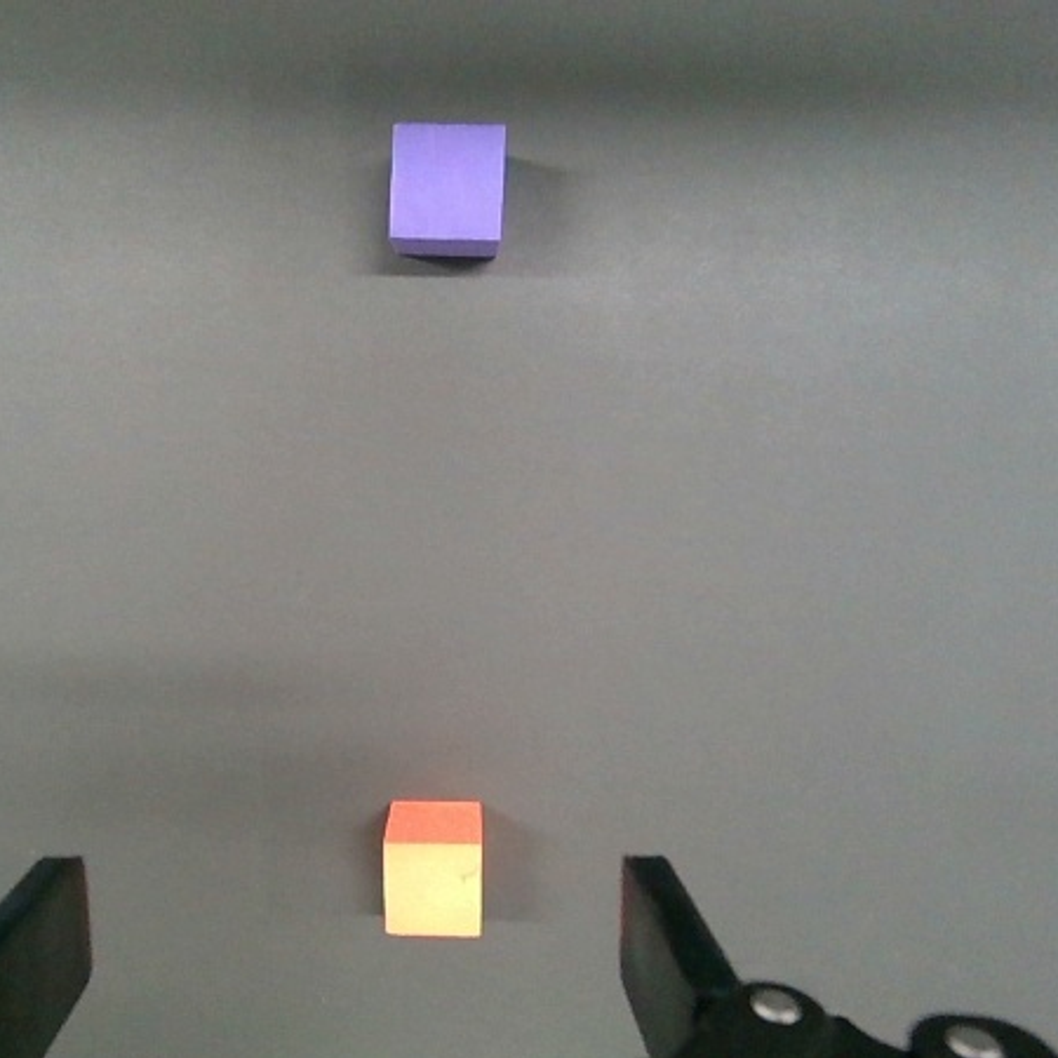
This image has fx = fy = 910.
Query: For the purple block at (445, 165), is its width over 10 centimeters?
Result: No.
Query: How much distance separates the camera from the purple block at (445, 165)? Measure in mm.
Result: Close to 490 millimeters.
